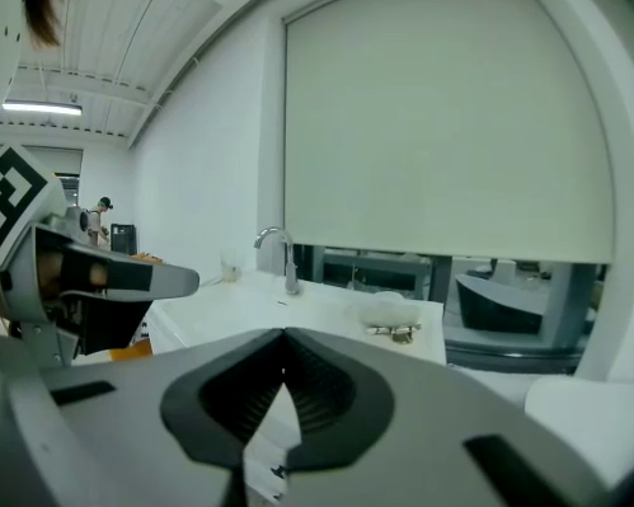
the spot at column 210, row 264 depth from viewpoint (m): 1.102
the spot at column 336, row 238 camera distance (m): 0.875
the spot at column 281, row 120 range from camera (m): 0.907
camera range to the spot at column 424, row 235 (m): 0.698
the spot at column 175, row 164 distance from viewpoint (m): 1.283
